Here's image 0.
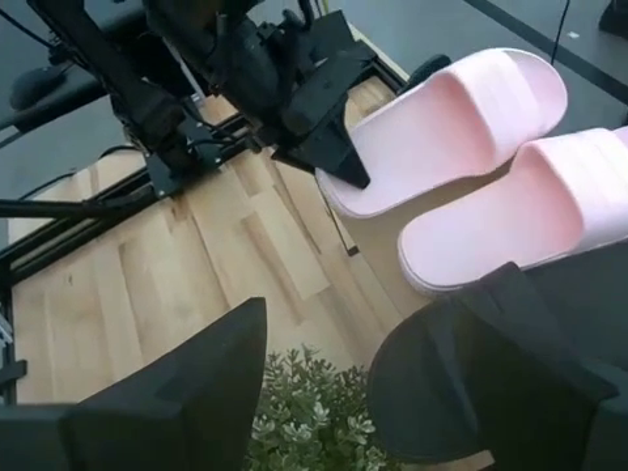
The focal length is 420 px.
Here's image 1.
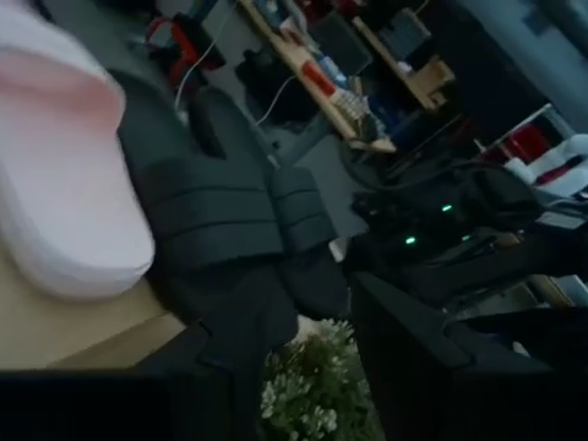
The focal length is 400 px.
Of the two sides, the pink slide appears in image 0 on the right.
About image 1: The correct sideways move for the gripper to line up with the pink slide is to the left.
